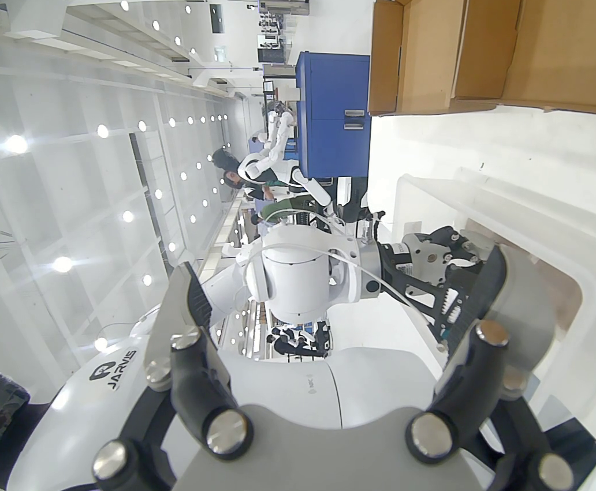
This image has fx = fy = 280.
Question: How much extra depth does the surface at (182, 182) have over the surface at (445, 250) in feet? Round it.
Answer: 22 feet

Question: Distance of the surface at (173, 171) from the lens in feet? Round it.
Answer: 22 feet

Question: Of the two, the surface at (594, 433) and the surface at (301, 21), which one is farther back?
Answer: The surface at (301, 21)

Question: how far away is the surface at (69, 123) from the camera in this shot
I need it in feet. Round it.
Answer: 13 feet

